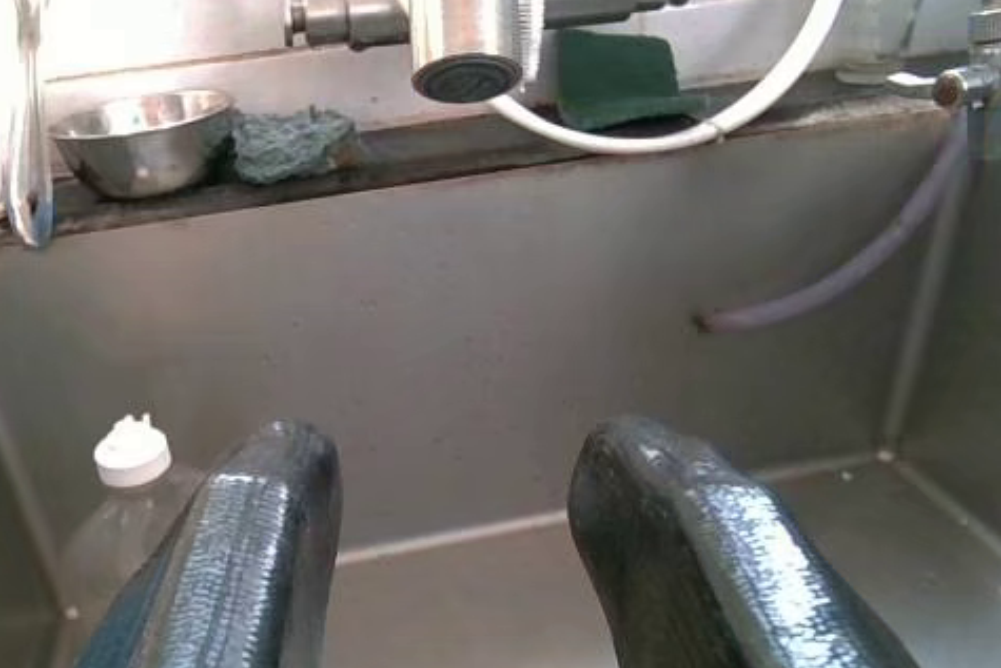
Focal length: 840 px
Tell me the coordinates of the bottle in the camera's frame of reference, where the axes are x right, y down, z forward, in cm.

(-11.2, 5.7, 33.7)

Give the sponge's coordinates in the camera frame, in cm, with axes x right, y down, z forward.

(11.2, -16.4, 43.0)

